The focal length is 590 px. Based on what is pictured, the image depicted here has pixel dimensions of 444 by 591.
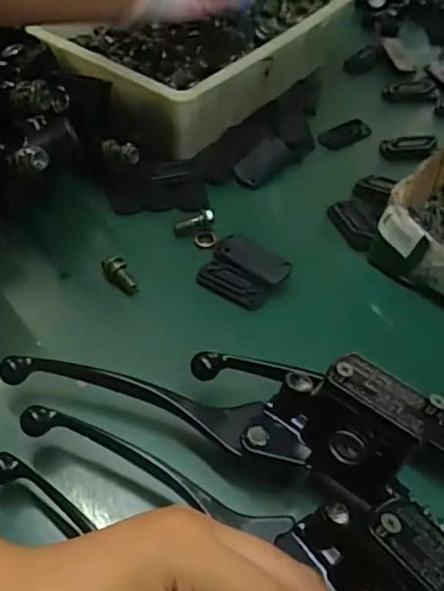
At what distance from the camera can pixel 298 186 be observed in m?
0.492

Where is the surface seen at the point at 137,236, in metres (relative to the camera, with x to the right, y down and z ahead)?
(-0.062, -0.043, 0.435)

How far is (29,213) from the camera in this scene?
0.435 metres

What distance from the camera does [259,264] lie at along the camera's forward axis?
0.398m

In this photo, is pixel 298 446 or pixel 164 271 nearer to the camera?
pixel 298 446

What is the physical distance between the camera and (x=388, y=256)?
412 millimetres

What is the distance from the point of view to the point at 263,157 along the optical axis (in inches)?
18.73

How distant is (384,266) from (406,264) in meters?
0.018

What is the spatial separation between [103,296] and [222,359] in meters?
0.116

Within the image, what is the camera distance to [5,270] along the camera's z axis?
40.3 cm

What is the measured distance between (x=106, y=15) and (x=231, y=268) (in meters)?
0.182

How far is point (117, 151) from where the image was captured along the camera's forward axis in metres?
0.432

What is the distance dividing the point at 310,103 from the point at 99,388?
0.338 m

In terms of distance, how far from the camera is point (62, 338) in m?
0.379

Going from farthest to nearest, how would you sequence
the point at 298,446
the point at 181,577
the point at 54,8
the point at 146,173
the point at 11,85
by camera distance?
the point at 146,173
the point at 11,85
the point at 54,8
the point at 298,446
the point at 181,577

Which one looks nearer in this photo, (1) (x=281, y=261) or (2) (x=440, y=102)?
(1) (x=281, y=261)

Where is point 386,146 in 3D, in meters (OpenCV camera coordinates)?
(0.131, -0.118, 0.500)

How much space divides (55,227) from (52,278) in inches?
1.96

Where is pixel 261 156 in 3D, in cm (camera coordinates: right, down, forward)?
(3.0, -10.7, 47.5)

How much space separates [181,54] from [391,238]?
25.1 centimetres

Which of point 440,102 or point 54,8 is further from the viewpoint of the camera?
point 440,102

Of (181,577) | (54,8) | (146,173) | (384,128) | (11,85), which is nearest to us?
(181,577)

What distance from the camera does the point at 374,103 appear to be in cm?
55.9
